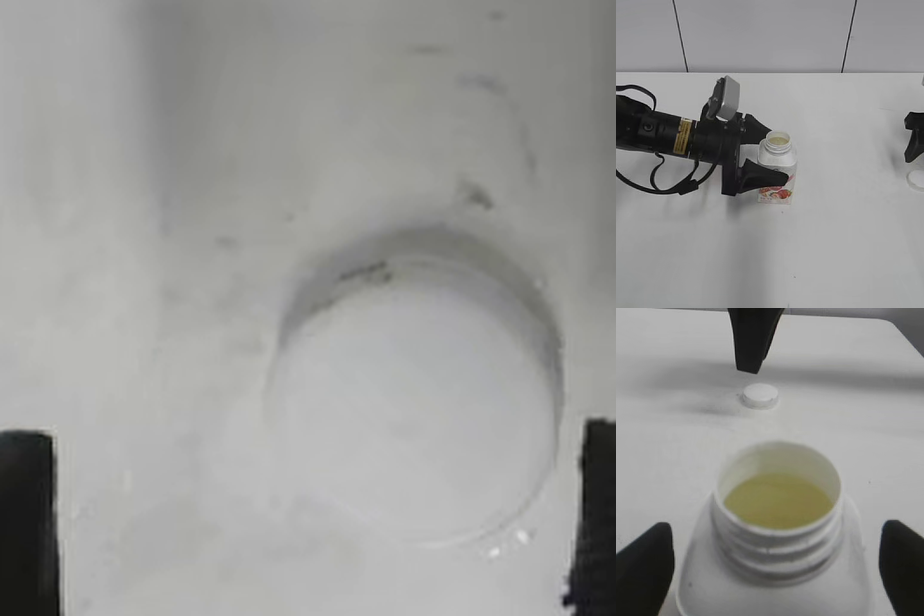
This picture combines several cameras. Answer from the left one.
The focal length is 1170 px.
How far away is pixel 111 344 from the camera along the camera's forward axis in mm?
162

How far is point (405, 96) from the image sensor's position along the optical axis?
0.142 meters

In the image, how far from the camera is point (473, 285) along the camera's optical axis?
0.148 metres

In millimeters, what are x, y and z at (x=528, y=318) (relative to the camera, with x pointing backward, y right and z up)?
(-148, 28, -1)

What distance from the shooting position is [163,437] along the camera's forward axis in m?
0.166

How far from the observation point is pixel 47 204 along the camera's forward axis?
6.16 inches

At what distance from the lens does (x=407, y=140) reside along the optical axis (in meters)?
0.143

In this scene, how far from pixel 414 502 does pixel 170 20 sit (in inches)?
2.79

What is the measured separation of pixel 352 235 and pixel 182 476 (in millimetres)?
45

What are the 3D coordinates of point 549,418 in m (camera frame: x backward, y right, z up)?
(-0.150, 0.031, -0.014)

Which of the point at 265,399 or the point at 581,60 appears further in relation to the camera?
the point at 265,399

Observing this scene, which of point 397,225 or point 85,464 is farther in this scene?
point 85,464

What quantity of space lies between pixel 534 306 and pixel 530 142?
0.070 feet

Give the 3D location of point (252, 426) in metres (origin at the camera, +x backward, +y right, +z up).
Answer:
(-0.163, -0.008, -0.016)

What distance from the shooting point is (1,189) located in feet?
0.515

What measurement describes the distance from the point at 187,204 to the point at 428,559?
0.060 meters

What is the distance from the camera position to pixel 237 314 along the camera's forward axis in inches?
6.17

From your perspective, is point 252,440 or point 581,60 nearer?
point 581,60

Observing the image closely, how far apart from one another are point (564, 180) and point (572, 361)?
0.024 m

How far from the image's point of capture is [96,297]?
160mm

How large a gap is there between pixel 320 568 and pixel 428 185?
0.059 metres
